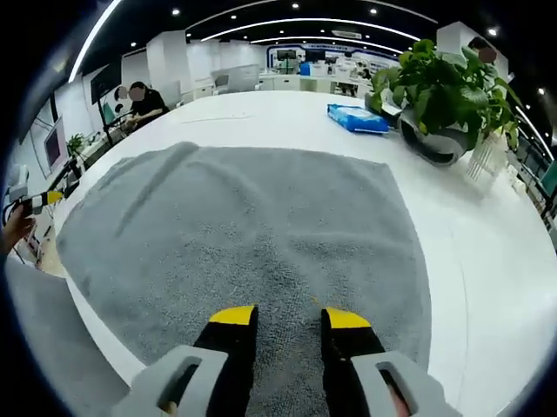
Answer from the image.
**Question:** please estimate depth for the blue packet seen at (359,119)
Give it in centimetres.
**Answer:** 34.7 cm

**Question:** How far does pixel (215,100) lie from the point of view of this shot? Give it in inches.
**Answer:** 30.1 in

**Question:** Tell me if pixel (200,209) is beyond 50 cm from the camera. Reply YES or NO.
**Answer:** NO

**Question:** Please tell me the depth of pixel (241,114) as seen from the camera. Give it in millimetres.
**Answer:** 486 mm

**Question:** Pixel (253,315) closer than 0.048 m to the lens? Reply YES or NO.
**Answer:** NO

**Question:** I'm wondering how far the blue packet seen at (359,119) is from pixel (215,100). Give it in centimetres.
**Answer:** 79.0 cm

